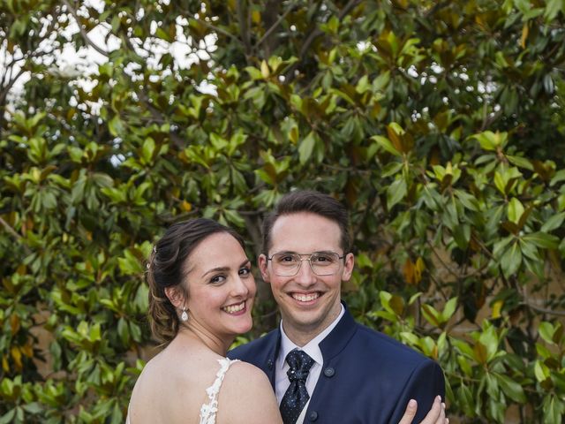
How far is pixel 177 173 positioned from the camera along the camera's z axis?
5164 millimetres

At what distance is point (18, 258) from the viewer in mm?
5844

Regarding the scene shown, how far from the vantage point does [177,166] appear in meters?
5.29

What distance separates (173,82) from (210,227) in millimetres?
2875

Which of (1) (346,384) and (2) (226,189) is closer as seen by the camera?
(1) (346,384)

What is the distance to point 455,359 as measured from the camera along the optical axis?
4156 mm

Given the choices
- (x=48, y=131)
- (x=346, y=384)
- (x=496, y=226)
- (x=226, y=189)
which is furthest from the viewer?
(x=48, y=131)

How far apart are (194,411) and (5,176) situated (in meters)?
3.47

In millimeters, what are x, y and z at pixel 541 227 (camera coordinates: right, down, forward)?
(1231, 73, 4109)

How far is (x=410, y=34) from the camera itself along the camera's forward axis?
15.7 feet

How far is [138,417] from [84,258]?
2800 mm

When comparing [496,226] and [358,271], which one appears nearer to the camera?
[496,226]

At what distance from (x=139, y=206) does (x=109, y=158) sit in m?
0.82

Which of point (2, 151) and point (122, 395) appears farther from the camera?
point (2, 151)

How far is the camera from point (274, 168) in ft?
14.9

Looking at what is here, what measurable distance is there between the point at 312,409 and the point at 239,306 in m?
0.41

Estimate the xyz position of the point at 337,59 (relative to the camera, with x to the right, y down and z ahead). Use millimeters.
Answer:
(341, -940, 5340)

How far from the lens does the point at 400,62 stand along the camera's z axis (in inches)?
183

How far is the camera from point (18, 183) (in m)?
5.19

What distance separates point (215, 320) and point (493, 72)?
3183 millimetres

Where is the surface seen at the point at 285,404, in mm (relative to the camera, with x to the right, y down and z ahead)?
(10, 639, 2877)

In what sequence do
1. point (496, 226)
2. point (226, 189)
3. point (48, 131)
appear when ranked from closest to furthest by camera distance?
point (496, 226)
point (226, 189)
point (48, 131)

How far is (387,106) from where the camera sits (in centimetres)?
480
